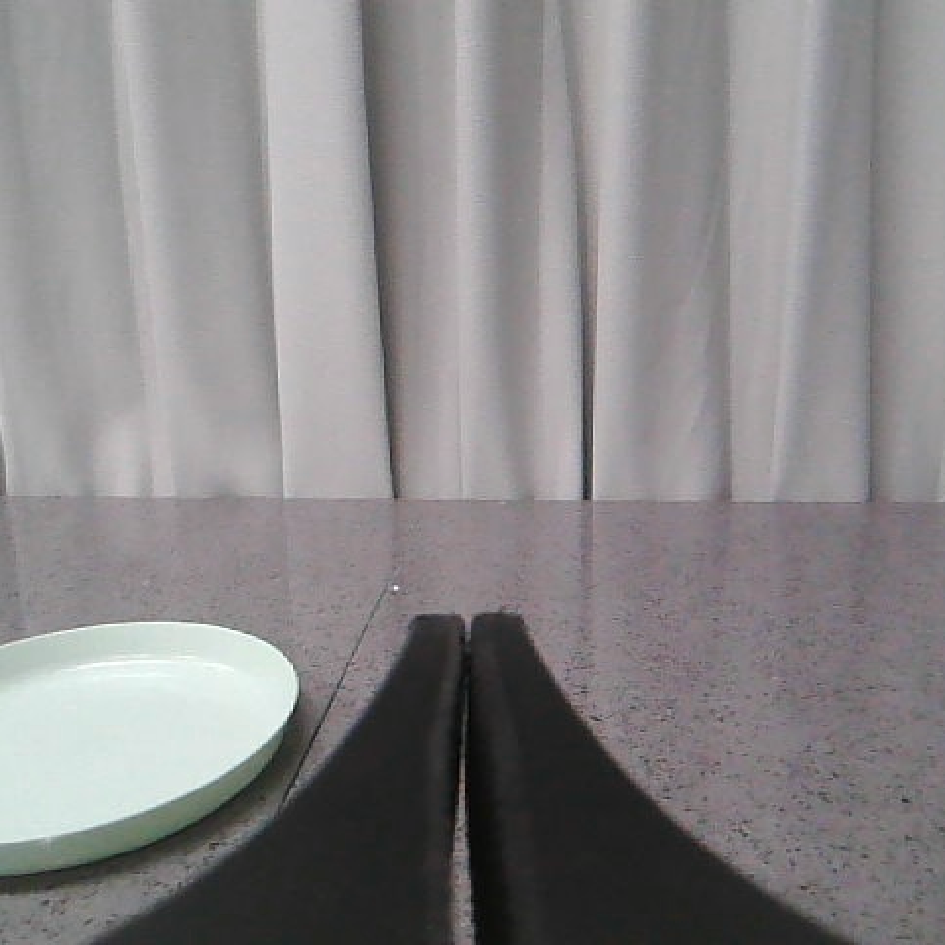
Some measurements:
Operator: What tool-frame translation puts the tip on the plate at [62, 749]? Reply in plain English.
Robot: For the tool tip to get to the plate at [62, 749], move it 6.8 inches left, 8.0 inches down and 9.6 inches forward.
